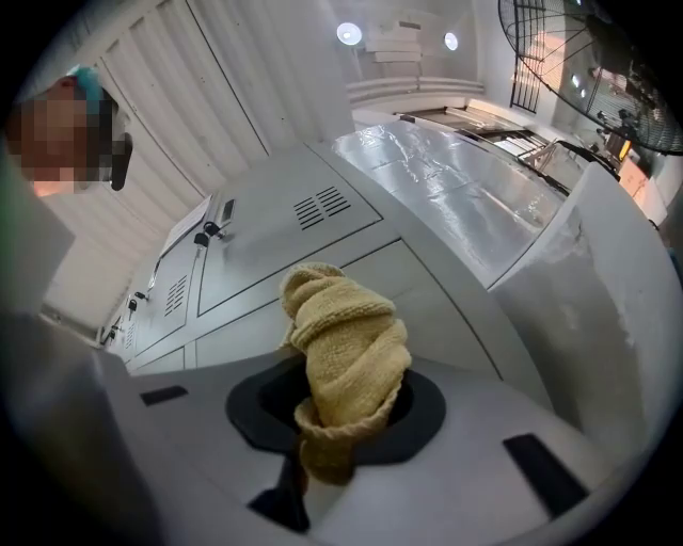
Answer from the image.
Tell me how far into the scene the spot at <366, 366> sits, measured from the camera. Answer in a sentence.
The distance between the lens and the spot at <366, 366> is 0.066 m.
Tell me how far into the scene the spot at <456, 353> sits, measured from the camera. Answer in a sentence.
The distance between the lens and the spot at <456, 353> is 0.092 m.
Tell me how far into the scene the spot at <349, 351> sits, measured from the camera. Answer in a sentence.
The distance between the lens and the spot at <349, 351> is 0.071 m.
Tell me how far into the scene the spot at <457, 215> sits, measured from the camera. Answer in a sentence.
The distance between the lens and the spot at <457, 215> is 0.238 m.
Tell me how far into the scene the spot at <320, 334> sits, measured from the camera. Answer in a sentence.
The distance between the lens and the spot at <320, 334> is 0.074 m.
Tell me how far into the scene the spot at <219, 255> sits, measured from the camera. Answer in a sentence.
The distance between the lens and the spot at <219, 255> is 0.219 m.
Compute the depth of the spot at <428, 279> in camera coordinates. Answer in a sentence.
Relative to the camera, the spot at <428, 279> sits at a depth of 0.124 m.
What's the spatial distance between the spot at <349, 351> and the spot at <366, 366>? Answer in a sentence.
Between the spot at <349, 351> and the spot at <366, 366>, the distance is 0.010 m.
